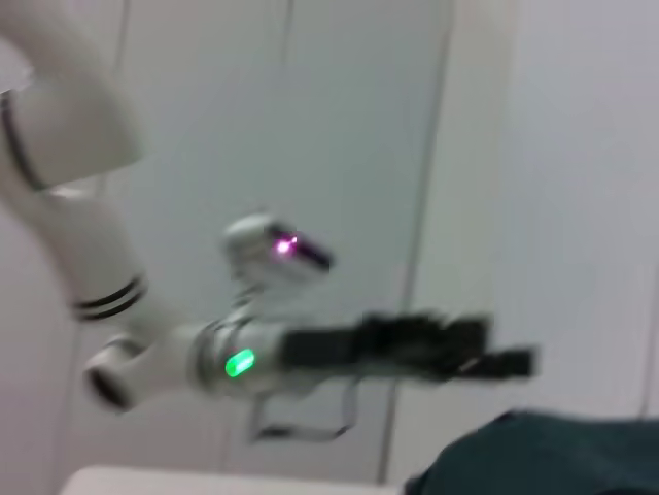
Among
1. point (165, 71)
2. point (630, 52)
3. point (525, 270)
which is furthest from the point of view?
point (165, 71)

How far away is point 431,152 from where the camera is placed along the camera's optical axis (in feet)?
4.01

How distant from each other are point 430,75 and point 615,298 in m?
0.67

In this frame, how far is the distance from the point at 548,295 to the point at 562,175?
0.15m

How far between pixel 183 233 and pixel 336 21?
492 millimetres

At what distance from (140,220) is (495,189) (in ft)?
2.10

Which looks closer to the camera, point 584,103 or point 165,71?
point 584,103

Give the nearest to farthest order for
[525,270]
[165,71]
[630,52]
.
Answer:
[630,52]
[525,270]
[165,71]

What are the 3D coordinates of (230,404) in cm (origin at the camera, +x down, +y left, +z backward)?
(30.6, 20.9, -123.4)

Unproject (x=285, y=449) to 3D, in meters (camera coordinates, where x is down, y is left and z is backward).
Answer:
(0.400, 0.101, -1.255)

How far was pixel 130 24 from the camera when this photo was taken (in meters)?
1.13

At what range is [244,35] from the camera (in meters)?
1.16

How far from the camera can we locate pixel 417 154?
122.3 centimetres

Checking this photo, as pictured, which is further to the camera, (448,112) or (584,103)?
(448,112)

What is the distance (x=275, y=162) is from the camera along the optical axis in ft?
3.88

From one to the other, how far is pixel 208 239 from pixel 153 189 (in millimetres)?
135

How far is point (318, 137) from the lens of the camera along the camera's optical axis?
3.912 ft

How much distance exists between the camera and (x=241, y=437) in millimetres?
1241

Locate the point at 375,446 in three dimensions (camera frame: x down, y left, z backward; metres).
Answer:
(0.403, -0.080, -1.283)

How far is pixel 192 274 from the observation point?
3.863 feet

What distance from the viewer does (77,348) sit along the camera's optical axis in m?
1.19

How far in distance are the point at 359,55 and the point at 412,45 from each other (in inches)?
4.14
